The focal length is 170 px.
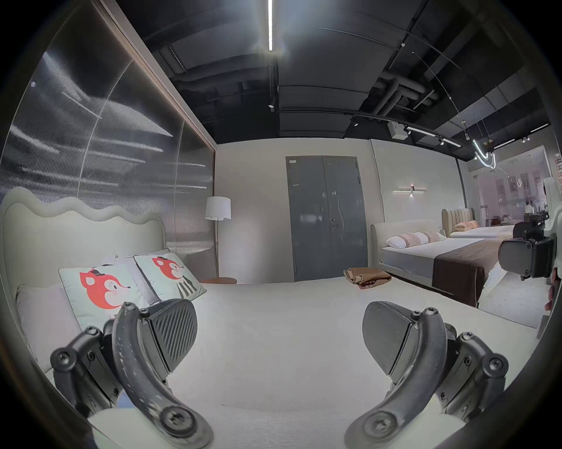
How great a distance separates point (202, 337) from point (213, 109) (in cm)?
404.6

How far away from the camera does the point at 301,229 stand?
9.639ft

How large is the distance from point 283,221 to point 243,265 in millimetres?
1060

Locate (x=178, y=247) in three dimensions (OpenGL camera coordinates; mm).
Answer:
(-1206, -274, -1696)

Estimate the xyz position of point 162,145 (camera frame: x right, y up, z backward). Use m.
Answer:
(-1.306, 0.867, -1.394)

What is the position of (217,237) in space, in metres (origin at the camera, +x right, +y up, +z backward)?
(-1.170, -0.249, -2.868)

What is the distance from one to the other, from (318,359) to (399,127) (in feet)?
14.88

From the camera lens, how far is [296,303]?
2.876 ft

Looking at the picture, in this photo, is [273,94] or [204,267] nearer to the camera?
[273,94]

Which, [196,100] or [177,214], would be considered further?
[196,100]

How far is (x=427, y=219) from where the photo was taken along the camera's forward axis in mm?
2922

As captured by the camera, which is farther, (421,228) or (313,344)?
(421,228)

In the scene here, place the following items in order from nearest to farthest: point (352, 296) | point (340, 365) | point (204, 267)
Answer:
1. point (340, 365)
2. point (352, 296)
3. point (204, 267)

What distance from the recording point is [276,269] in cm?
287.1

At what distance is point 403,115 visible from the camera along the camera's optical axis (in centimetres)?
297.7

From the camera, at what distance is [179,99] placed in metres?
1.47

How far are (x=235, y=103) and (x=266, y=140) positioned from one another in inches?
46.05

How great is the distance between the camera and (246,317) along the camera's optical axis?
727 mm

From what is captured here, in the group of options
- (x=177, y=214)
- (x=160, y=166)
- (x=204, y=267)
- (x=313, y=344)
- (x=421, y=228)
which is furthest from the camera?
(x=421, y=228)

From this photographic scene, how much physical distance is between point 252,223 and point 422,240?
3141mm

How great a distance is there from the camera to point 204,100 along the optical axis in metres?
2.60

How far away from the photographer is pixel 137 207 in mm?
1061

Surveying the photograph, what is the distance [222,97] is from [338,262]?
13.214ft
